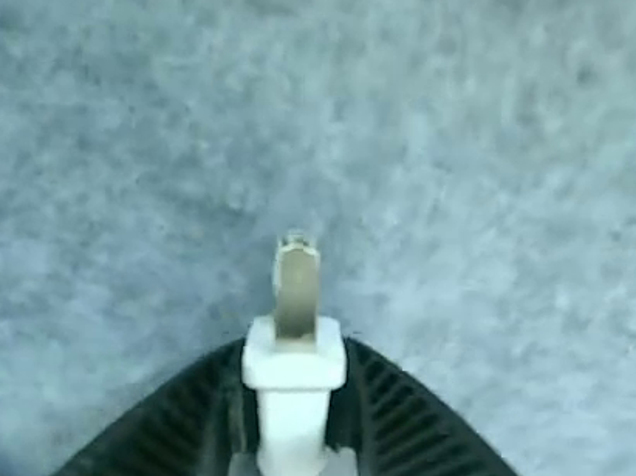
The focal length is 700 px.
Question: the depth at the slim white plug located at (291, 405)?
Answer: 10.9 cm.

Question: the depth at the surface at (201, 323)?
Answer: 12.6 cm.

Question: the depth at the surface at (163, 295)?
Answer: 12.4 cm.

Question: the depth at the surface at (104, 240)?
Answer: 12.1 cm.

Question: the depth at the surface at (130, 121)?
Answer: 11.8 cm.

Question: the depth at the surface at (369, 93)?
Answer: 12.2 cm.

